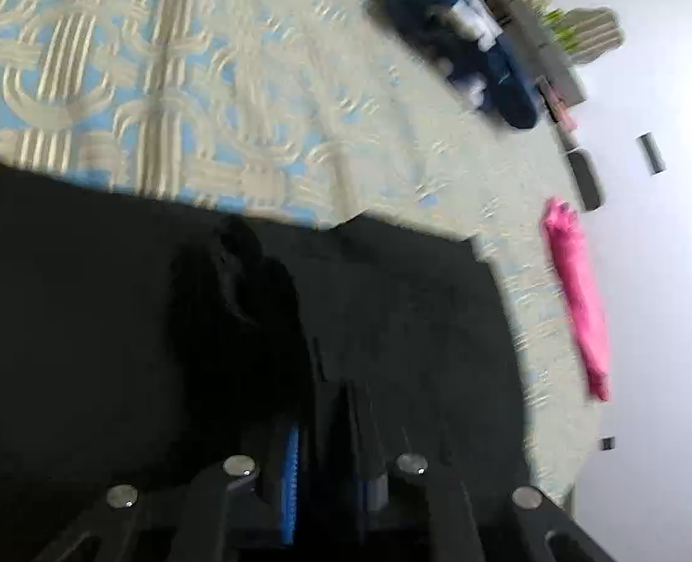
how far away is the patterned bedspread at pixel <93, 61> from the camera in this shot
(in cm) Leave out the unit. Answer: 14.3
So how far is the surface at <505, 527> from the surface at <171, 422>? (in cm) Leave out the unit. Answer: 11.5
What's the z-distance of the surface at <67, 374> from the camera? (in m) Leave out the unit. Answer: 0.103
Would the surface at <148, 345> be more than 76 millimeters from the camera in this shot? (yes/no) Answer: Yes.
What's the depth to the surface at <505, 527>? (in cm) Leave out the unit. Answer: 6.1
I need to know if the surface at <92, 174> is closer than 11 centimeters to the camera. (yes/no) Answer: No.
